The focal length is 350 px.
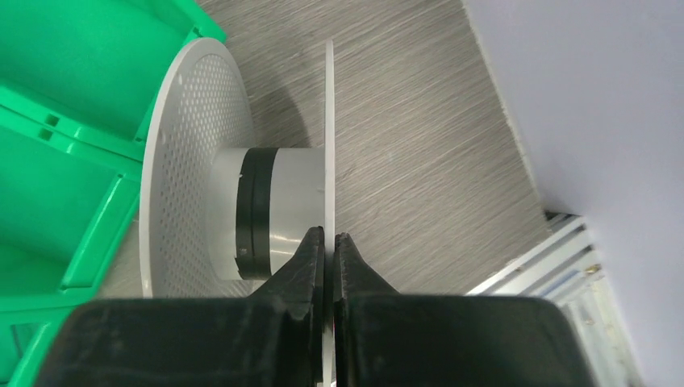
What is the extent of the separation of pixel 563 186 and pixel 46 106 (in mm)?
499

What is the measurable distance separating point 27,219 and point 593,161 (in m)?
0.532

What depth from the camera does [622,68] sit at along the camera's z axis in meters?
0.290

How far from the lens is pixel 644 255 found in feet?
1.210

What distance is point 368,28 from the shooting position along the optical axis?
0.337 metres

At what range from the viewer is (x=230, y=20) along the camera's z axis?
0.306m

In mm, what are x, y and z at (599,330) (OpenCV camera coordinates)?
(338, 172, 445)

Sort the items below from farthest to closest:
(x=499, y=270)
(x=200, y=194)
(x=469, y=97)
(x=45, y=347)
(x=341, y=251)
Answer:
(x=499, y=270) → (x=469, y=97) → (x=45, y=347) → (x=200, y=194) → (x=341, y=251)

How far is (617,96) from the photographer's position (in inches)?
12.02

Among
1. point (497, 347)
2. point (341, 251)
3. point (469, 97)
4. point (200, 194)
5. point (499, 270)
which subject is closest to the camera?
point (497, 347)

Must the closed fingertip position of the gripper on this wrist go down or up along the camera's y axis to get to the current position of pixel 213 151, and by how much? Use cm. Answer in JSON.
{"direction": "up", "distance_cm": 4.2}

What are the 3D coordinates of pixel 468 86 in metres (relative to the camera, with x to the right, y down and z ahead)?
(0.139, -0.118, 0.370)

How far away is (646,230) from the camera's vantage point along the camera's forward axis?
35.1 centimetres

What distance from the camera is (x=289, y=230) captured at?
0.172 meters

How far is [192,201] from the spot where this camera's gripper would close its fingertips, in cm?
6.6

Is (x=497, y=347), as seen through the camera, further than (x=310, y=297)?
No

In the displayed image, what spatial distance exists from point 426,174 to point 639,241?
0.779 ft

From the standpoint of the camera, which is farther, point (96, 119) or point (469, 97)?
point (469, 97)

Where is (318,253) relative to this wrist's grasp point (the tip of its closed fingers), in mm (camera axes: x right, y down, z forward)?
(-3, 0, -35)

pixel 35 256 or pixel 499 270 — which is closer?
pixel 35 256

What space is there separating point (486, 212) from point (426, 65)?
173mm

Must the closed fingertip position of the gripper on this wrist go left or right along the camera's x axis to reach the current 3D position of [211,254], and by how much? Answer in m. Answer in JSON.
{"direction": "left", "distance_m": 0.060}

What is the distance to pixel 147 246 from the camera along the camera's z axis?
0.396ft

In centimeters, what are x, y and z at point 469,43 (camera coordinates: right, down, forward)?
(13.8, -16.2, 36.5)

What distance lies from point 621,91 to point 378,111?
21.1 centimetres

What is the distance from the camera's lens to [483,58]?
14.59 inches

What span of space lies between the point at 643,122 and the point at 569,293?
0.746ft
